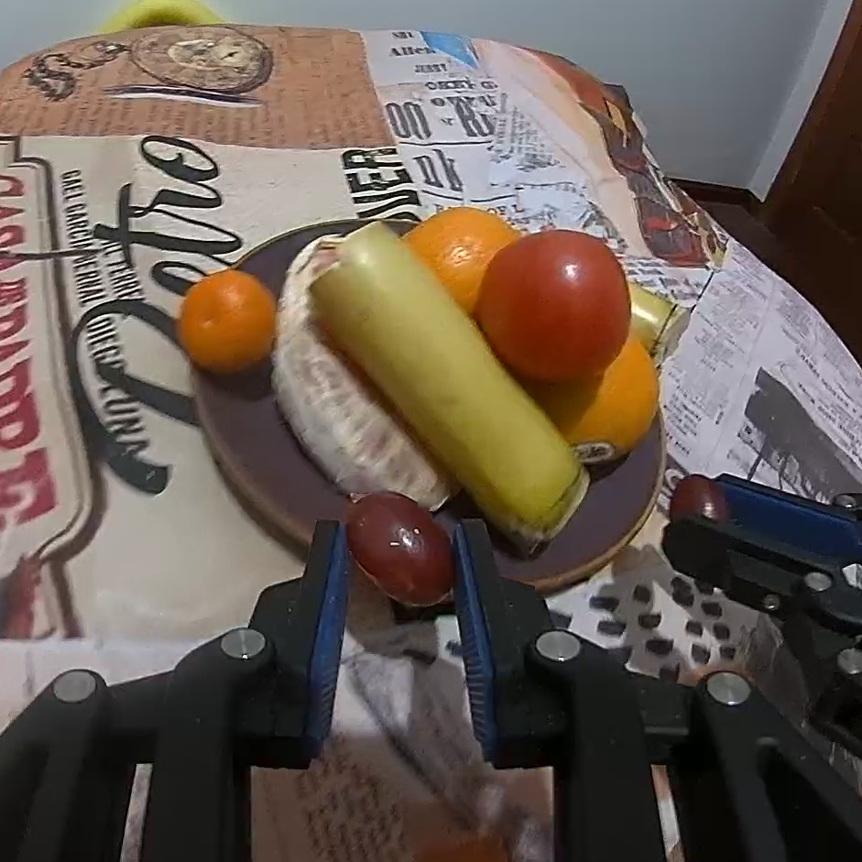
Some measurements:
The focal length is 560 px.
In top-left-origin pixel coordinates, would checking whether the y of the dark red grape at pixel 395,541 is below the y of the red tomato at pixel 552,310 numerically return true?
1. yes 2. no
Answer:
2
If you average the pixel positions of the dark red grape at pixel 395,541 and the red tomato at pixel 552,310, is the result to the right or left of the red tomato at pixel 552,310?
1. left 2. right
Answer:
1
